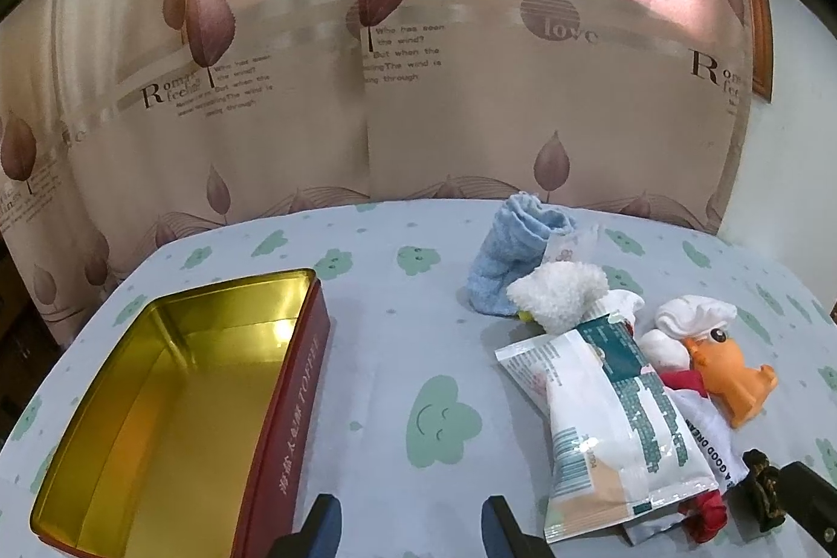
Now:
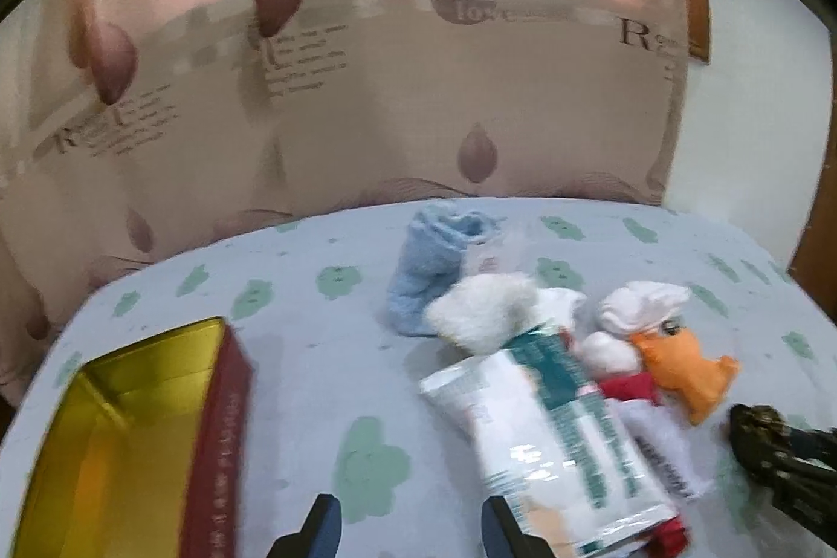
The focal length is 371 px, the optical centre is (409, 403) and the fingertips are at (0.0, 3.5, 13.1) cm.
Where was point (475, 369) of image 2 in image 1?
[548, 343]
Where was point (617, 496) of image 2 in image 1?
[669, 463]
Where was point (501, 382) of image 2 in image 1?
[571, 355]
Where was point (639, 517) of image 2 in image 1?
[686, 486]
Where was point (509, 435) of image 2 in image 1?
[577, 399]
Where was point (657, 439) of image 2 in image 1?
[703, 425]
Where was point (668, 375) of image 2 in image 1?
[714, 379]
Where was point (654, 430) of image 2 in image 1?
[701, 417]
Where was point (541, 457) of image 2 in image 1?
[604, 422]
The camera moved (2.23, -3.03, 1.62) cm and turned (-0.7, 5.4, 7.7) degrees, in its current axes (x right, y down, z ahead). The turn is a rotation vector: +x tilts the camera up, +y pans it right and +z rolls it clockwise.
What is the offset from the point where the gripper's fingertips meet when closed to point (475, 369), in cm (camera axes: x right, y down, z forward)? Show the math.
Same point in image 1: (548, 343)
Lens distortion: too large to triangulate
Depth by eye ≈ 20.8 cm
Right of the camera = (x − centre x) × depth ÷ focal length = (475 − 409) × 20.8 ÷ 371 = 3.7 cm
Down from the camera = (y − centre y) × depth ÷ focal length = (369 − 403) × 20.8 ÷ 371 = -1.9 cm
From the fingertips = (right, down, depth) − fingertips = (3.7, -1.9, 20.8) − (0.0, 3.5, 13.1) = (3.7, -5.4, 7.7) cm
Between the fingers? no
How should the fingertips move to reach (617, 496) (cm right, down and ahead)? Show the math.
Same point in image 1: (669, 463)
Lens distortion: too large to triangulate
Depth by eye ≈ 14.4 cm
Right of the camera ≈ 9.3 cm
Down from the camera ≈ 4.2 cm
From the fingertips = (right, down, depth) − fingertips = (9.3, 4.2, 14.4) − (0.0, 3.5, 13.1) = (9.3, 0.7, 1.3) cm
Between the fingers? no
